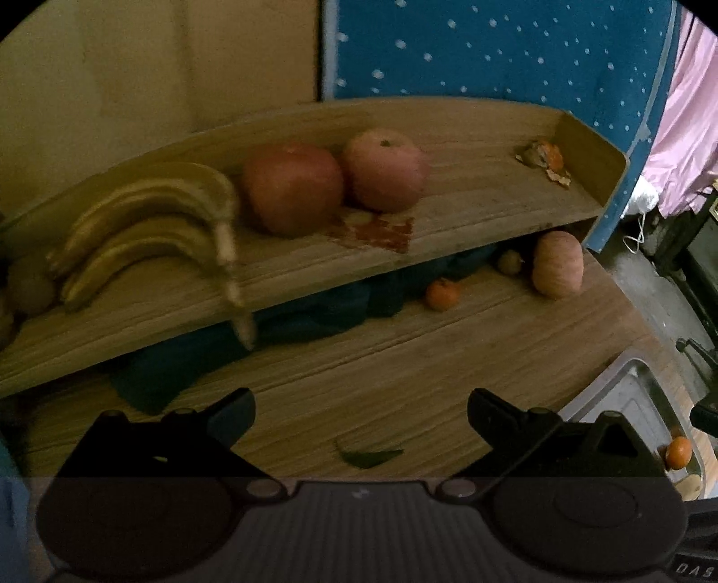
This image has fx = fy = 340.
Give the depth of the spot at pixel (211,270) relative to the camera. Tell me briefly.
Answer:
19.0 cm or so.
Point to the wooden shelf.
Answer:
(471,211)
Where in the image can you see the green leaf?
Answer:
(366,456)
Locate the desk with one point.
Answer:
(359,386)
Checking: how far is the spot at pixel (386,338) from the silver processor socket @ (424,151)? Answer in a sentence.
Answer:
I can't tell, because I don't see any silver processor socket.
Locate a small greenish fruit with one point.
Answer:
(510,261)
